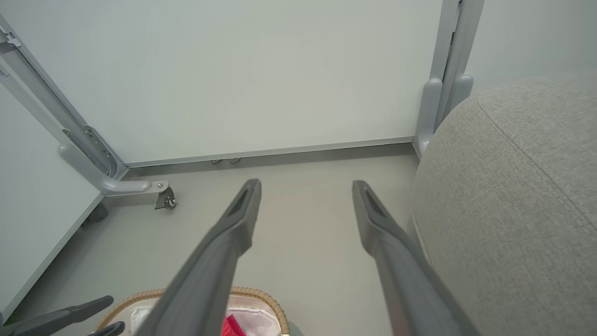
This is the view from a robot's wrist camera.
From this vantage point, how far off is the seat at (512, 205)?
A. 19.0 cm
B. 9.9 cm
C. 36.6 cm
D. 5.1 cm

A. 19.0 cm

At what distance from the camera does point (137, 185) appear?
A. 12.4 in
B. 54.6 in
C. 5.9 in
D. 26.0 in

D. 26.0 in

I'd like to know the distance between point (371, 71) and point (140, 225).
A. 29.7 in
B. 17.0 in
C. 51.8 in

A. 29.7 in

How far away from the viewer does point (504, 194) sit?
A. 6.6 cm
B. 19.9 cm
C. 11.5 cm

B. 19.9 cm

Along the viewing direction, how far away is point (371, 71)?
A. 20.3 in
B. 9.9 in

A. 20.3 in

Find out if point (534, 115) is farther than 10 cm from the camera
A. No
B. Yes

B. Yes

